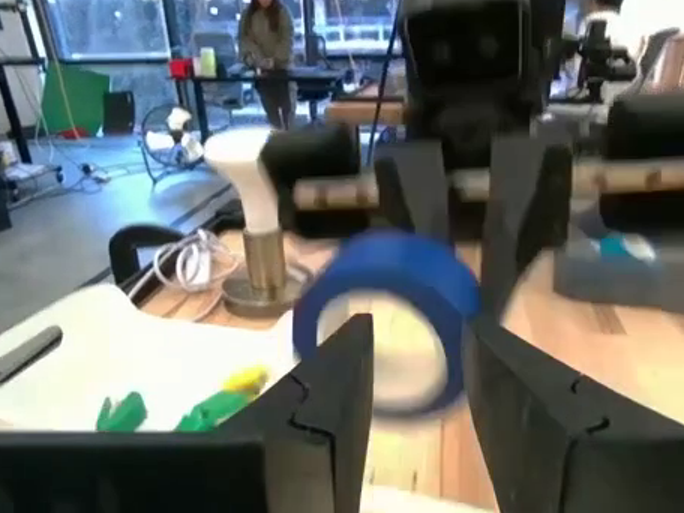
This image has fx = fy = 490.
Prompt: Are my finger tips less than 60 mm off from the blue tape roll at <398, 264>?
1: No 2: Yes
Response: 2

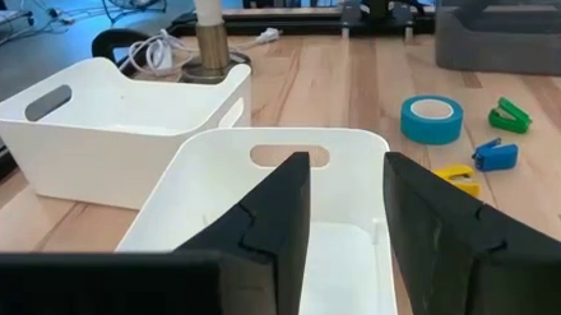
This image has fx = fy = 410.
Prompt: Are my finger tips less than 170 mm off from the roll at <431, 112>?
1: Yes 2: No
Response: 2

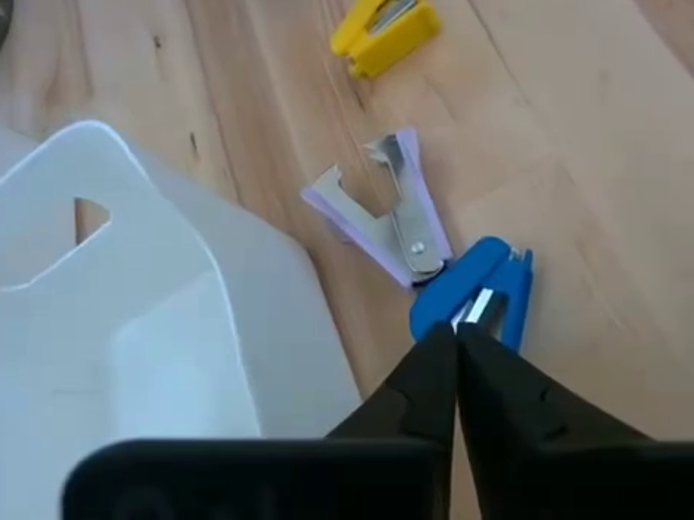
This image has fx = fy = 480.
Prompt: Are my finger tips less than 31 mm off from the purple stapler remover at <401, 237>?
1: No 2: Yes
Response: 1

